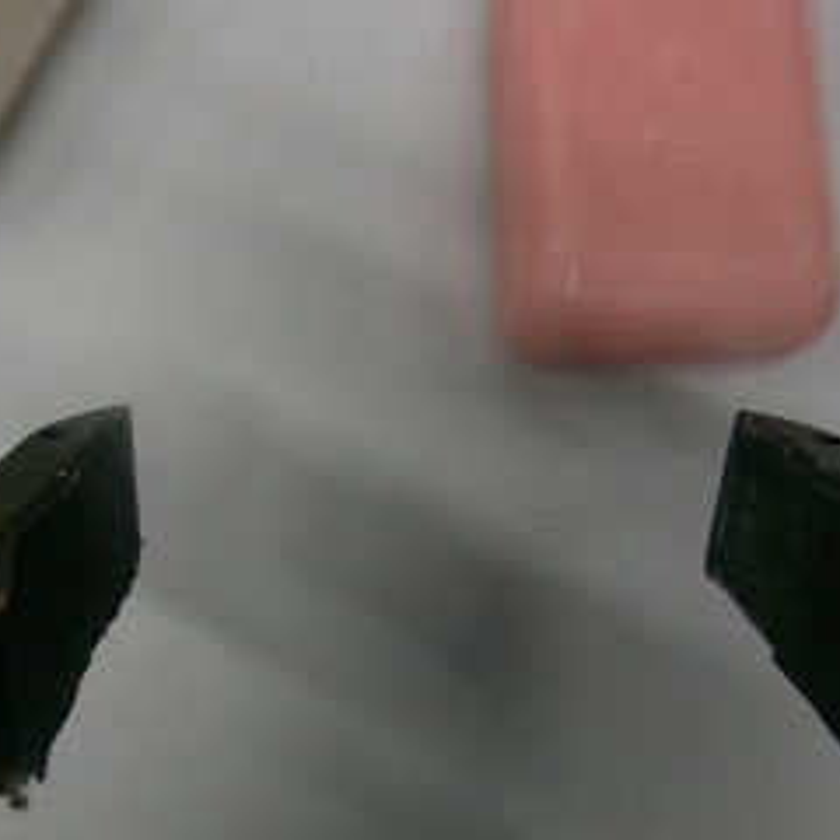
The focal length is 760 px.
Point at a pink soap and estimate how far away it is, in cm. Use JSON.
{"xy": [666, 218], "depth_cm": 12.1}
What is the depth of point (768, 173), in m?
0.123
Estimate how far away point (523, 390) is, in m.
0.143
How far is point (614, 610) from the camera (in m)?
0.137
